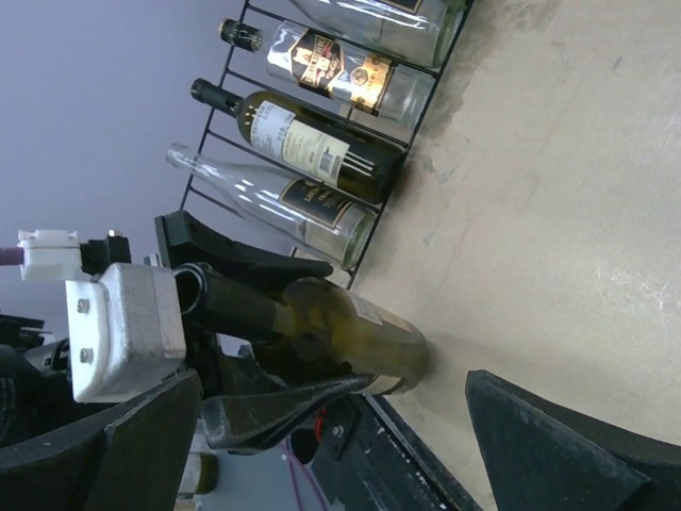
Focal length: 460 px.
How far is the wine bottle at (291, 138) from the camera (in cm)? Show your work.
Physical span: about 7.3 cm
Endpoints: (281, 161), (306, 106)
Span in the image = sqrt((306 - 281)^2 + (161 - 106)^2) = 60 px
Depth = focal length * physical span / span in the image = 460 * 7.3 / 60 = 56.0 cm
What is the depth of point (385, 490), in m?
0.48
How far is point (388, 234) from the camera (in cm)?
57.4
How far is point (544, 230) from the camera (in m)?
0.39
